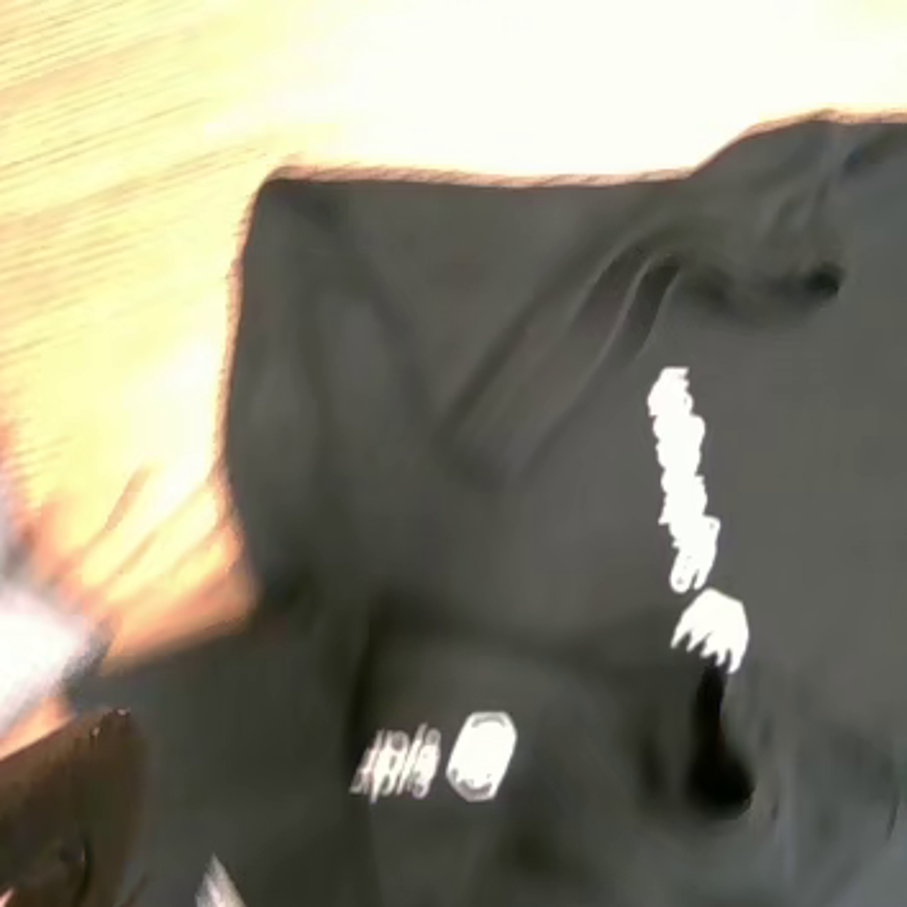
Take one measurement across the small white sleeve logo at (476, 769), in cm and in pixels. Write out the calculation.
True size ≈ 2.9 cm
Edge pixels: (466, 800), (495, 712)
Size in the image = √((495 − 466)² + (800 − 712)²) = 93 px
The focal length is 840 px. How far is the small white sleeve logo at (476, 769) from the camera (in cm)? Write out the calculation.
Depth = focal length × true size ÷ size in the image = 840 × 2.9 ÷ 93 = 26.2 cm
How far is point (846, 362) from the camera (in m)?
0.274
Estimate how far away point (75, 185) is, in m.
0.263
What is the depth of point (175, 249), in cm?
26.3
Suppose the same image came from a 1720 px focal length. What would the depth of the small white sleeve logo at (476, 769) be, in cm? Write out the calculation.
Depth = focal length × true size ÷ size in the image = 1720 × 2.9 ÷ 93 = 53.6 cm
